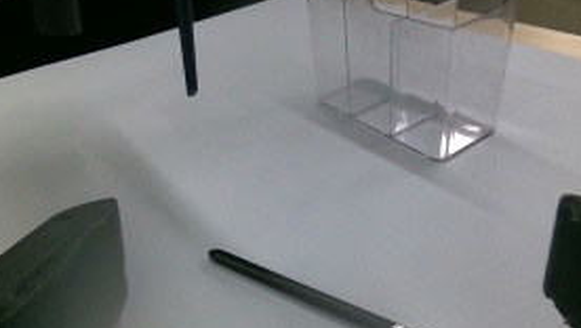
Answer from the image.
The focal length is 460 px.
### quick check: the thin brush at column 365, row 320 or point column 523, row 226 closer to cam?
[a] the thin brush at column 365, row 320
[b] point column 523, row 226
a

### How far is it from point column 131, row 217 over to the thin brush at column 365, row 320?
[a] 15.7 centimeters
[b] 30.5 centimeters
a

### Report the depth value at the organizer at column 413, row 51.
[a] 26.1 centimeters
[b] 52.9 centimeters
[c] 107.0 centimeters
a

### Which has more distance from the camera: point column 281, row 74 or point column 131, row 217?
[a] point column 281, row 74
[b] point column 131, row 217
a

### Not the pixel distance, the real one: how far is the organizer at column 413, row 51 from point column 523, row 226?
[a] 17.3 centimeters
[b] 11.1 centimeters
b

### For this image, determine the depth of point column 22, row 215.
[a] 45.9 centimeters
[b] 29.0 centimeters
b

### Has point column 272, row 41 got more than 70 centimeters of space between it and the camera?
[a] Yes
[b] No
b

### Where along the depth axis is point column 392, row 301, counting from the camera?
[a] 30.3 centimeters
[b] 45.6 centimeters
[c] 13.4 centimeters
[d] 20.2 centimeters
d

